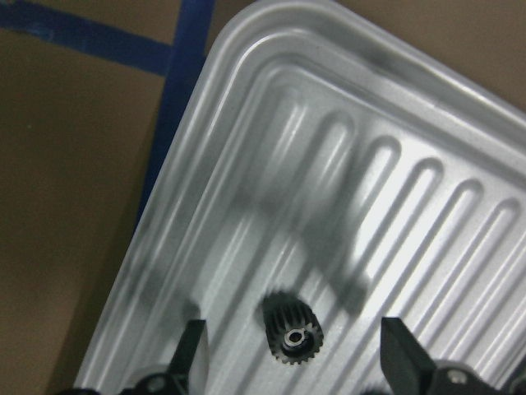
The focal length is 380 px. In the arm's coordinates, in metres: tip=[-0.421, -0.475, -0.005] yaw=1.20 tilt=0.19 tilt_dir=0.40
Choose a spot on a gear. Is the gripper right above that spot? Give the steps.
Gear: at (294, 335)
Where the gripper would land: (292, 335)
Offset right in the picture ~ -0.001 m
Offset up in the picture ~ 0.004 m
Picture right, in the arm's axes = (cos(yaw), sin(yaw)) = (cos(1.20), sin(1.20)) = (0.362, 0.932)
Picture up, in the arm's axes = (-sin(yaw), cos(yaw)) = (-0.932, 0.362)
Move = offset right * picture right + offset up * picture up = -0.001 * (0.362, 0.932) + 0.004 * (-0.932, 0.362) = (-0.004, 0.001) m
Target = tip + move = (-0.421, -0.475) + (-0.004, 0.001) = (-0.425, -0.474) m
Length of the move = sqrt((-0.004)**2 + 0.001**2) = 0.004 m
Lined up (within 0.02 m)? 0.004 < 0.02, so yes
